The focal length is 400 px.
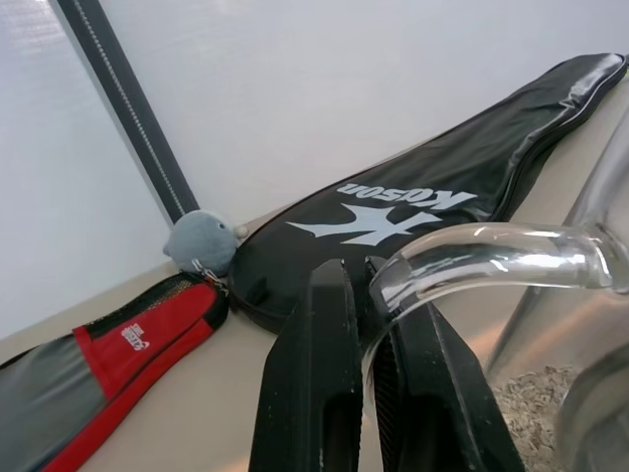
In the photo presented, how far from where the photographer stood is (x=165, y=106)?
2.053 feet

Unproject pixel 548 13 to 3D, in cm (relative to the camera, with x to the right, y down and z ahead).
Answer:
(50.3, -47.8, 84.6)

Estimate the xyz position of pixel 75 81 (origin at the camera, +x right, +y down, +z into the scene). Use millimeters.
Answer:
(-355, -231, 588)

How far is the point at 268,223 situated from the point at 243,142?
29.1 centimetres

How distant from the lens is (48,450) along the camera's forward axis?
0.255m

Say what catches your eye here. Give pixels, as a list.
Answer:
- oatmeal [531, 401]

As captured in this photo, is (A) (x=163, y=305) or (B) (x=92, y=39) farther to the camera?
(B) (x=92, y=39)

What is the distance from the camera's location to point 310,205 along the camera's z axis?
0.447m

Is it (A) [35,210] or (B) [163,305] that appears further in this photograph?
(A) [35,210]

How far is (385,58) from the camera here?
2.412 ft

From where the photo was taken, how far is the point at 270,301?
0.316 m

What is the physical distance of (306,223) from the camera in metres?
0.410

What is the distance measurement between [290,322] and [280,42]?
26.69 inches

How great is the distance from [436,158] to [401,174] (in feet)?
0.147

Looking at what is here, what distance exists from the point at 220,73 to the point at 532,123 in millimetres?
463

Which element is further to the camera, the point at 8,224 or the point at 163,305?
the point at 8,224

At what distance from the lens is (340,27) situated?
68.4cm

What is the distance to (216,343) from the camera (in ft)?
1.067
